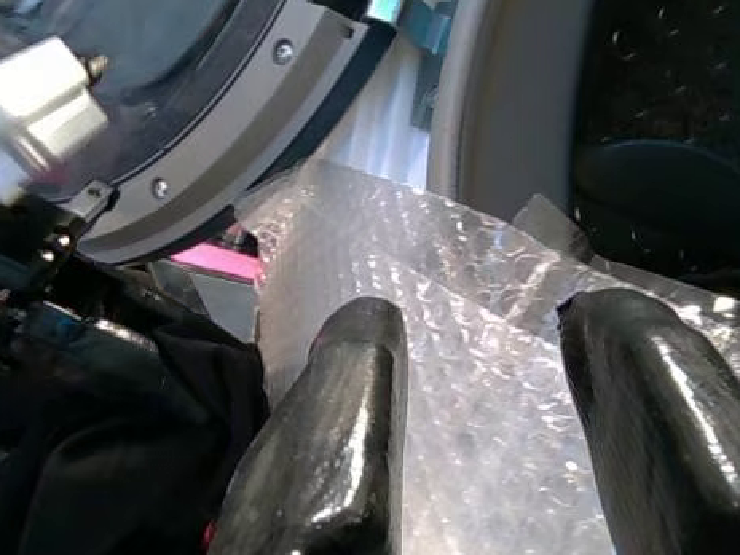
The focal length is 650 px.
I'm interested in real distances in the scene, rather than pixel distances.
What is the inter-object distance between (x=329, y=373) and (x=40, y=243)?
0.201m

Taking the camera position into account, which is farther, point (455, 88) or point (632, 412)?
point (455, 88)

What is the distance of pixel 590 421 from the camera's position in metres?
0.087

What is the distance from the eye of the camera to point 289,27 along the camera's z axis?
0.881 ft

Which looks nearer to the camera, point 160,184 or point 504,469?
point 504,469

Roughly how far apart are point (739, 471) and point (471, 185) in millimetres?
205

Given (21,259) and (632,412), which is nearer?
(632,412)

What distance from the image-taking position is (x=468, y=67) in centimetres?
25.3

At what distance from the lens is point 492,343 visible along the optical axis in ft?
0.470

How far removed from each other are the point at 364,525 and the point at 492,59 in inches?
9.32

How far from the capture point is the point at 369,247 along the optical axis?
240 mm

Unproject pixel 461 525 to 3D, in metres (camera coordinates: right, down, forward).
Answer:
(0.021, 0.057, 0.146)

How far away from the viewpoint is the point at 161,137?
31.3 centimetres

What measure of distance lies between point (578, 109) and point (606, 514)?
0.258m

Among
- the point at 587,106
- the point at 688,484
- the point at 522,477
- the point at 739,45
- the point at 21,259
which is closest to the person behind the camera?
the point at 688,484

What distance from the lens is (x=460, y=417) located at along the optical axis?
147mm

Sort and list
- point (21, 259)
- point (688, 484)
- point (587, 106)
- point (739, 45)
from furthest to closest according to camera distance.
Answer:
point (739, 45) → point (587, 106) → point (21, 259) → point (688, 484)

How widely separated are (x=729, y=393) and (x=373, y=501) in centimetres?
3.8

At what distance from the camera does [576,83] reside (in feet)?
0.973

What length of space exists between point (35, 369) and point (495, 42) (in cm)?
21.6

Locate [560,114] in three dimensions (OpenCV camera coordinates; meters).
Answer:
(0.087, -0.074, 0.290)

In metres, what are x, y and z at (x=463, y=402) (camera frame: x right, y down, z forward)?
(0.022, 0.029, 0.146)

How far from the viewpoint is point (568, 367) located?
9.8 centimetres
